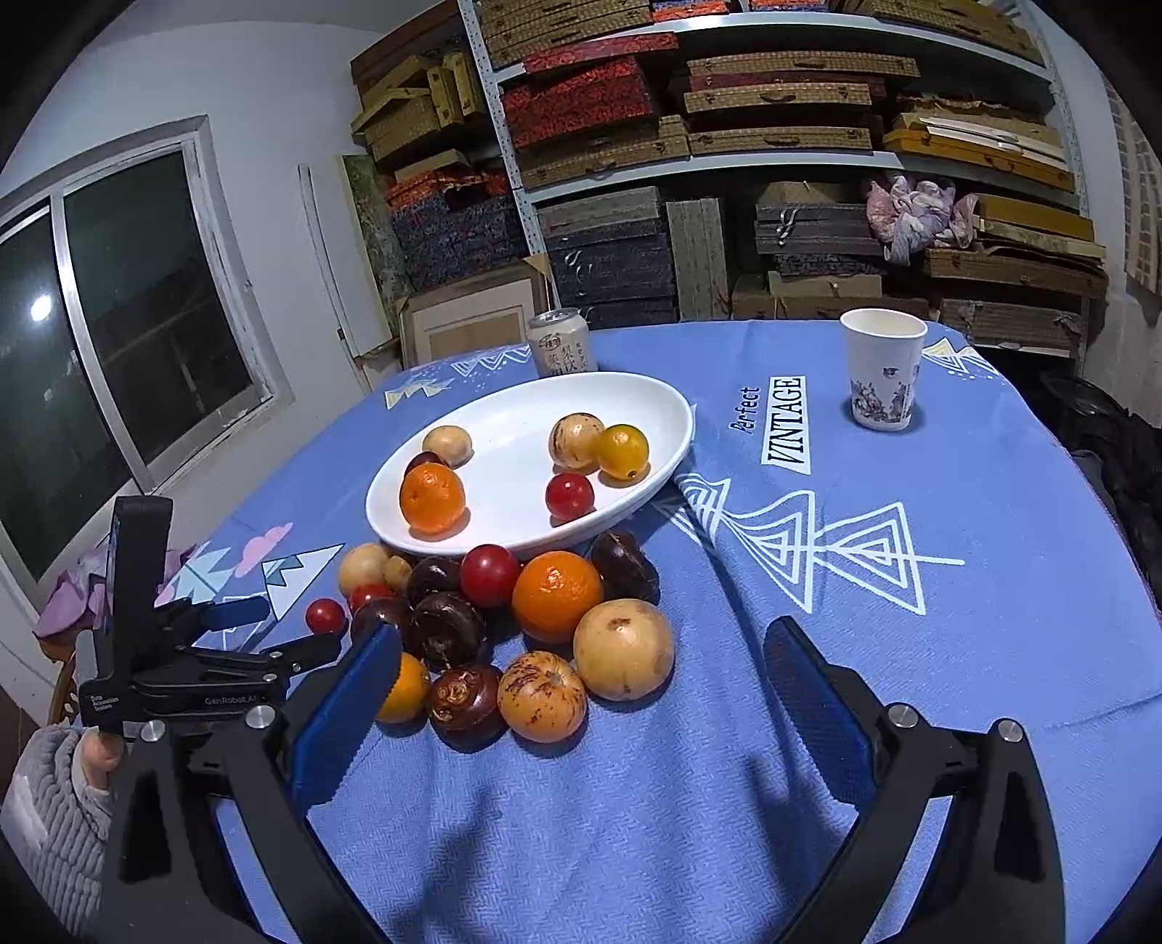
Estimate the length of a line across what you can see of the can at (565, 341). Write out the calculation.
Real size ≈ 6.0 cm
Opposite edges: (532, 350), (589, 336)
Size in pixels = √((589 − 532)² + (350 − 336)²) = 59 px
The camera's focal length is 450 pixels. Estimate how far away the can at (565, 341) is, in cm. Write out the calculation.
Distance from the camera = focal length × real size / size in pixels = 450 × 6.0 / 59 = 45.8 cm
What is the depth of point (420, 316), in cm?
148.4
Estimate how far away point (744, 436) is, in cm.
32.8
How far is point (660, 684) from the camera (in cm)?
17.5
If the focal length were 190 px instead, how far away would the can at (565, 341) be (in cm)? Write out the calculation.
Distance from the camera = focal length × real size / size in pixels = 190 × 6.0 / 59 = 19.3 cm
